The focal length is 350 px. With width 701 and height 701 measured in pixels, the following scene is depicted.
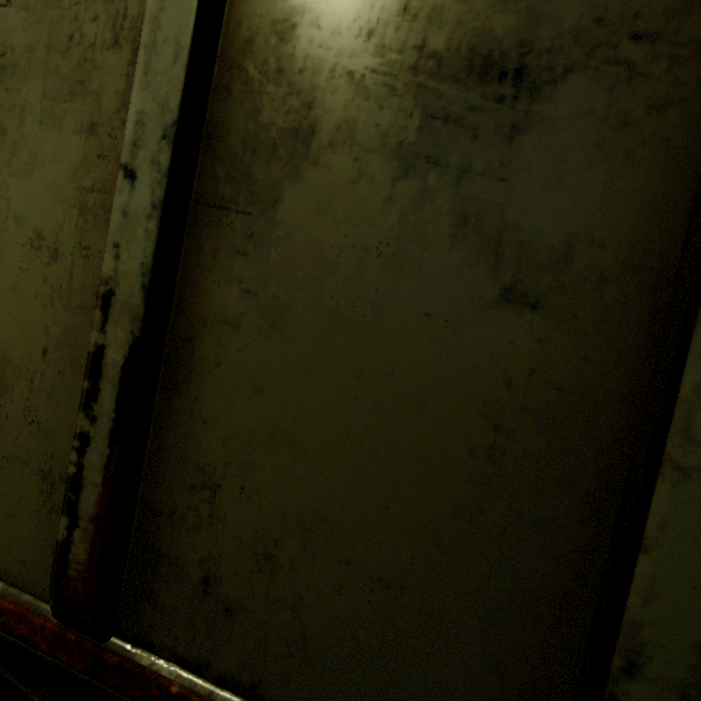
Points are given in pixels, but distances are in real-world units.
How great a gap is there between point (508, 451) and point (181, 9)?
1164 mm

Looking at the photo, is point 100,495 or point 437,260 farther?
point 100,495

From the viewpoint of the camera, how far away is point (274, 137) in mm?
800

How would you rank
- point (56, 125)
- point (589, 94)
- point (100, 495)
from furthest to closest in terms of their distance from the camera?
point (56, 125) > point (100, 495) > point (589, 94)

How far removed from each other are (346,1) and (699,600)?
1.29 metres

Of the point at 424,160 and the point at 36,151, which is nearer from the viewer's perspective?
the point at 424,160

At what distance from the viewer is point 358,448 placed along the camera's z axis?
753 millimetres

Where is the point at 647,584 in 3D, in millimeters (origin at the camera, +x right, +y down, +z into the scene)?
(477, 375, 562)

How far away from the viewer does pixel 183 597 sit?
853mm

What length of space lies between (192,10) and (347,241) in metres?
0.60

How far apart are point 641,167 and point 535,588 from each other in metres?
0.81

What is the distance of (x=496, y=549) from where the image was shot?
2.26 feet

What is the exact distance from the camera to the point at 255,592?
81 centimetres

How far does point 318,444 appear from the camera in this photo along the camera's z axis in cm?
77

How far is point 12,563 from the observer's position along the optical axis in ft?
3.22

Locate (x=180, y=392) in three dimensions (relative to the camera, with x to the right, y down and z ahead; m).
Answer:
(-0.42, 0.10, 0.86)

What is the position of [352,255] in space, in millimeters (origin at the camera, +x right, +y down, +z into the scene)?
(4, -205, 757)

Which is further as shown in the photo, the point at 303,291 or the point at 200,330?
the point at 200,330

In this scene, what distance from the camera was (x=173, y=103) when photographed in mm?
769

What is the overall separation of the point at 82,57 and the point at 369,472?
1.29 meters

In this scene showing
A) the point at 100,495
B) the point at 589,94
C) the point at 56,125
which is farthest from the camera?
the point at 56,125

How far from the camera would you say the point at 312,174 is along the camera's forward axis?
778mm

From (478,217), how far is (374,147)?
0.27 metres
